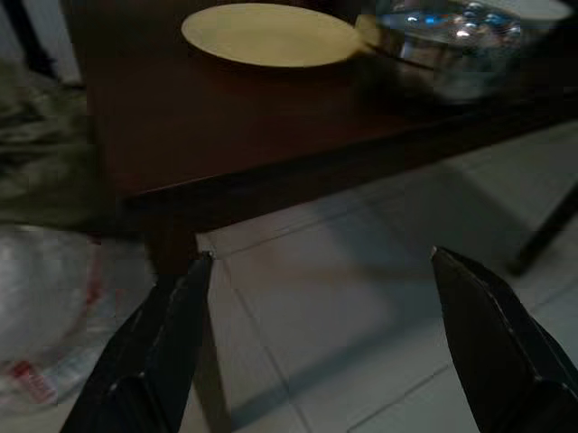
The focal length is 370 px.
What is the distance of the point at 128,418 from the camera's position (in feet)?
0.21

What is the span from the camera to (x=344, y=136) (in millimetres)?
306

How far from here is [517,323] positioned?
74 mm

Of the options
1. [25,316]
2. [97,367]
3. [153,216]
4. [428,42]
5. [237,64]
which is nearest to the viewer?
[97,367]

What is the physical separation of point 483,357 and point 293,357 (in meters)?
0.84

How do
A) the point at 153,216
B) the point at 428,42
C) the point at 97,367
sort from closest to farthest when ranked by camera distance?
the point at 97,367
the point at 153,216
the point at 428,42

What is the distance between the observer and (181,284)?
85 millimetres

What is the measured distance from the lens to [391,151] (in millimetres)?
319

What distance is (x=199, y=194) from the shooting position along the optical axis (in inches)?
10.21

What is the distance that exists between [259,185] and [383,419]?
70.4 cm

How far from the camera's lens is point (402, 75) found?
0.34 m

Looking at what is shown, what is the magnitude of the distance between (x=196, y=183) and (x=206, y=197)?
0.045ft

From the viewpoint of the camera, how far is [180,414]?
0.259 ft

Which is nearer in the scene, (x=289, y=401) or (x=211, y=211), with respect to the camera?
(x=211, y=211)

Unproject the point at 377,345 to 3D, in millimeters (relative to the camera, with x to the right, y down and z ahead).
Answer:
(215, 318, 894)

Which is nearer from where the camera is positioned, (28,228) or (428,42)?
(428,42)

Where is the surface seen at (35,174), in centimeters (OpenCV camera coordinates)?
(-52.0, -8.4, 75.6)

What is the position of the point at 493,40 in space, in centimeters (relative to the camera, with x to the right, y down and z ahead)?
(20.5, -17.6, 36.7)

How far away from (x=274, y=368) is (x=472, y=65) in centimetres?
73.1

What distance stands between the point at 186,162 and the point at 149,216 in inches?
1.82

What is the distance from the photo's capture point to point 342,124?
1.051 feet

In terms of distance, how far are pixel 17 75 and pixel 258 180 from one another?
90.3 centimetres

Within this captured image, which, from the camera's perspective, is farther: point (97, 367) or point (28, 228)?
point (28, 228)
